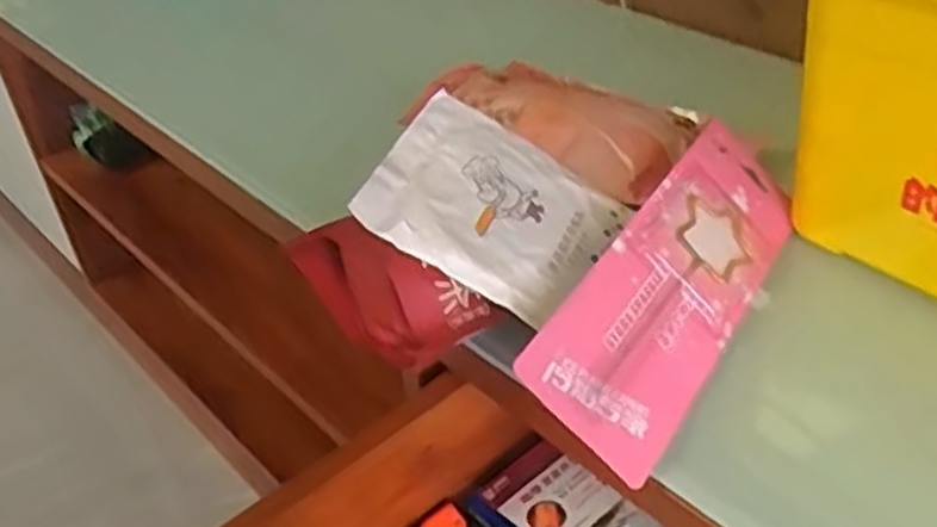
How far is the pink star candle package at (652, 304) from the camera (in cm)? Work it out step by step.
Opposite edges: (771, 180), (570, 430)
Actual size ~ 17.4 cm
Apparent size = sqrt((771 - 570)**2 + (430 - 180)**2) = 321 px
Focal length ~ 920 px
Depth = focal length * actual size / apparent size = 920 * 17.4 / 321 = 49.9 cm
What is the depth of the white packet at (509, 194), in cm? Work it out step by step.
Opposite edges: (389, 149), (586, 274)
Actual size ~ 12.6 cm
Apparent size = sqrt((586 - 389)**2 + (274 - 149)**2) = 233 px
Depth = focal length * actual size / apparent size = 920 * 12.6 / 233 = 49.8 cm
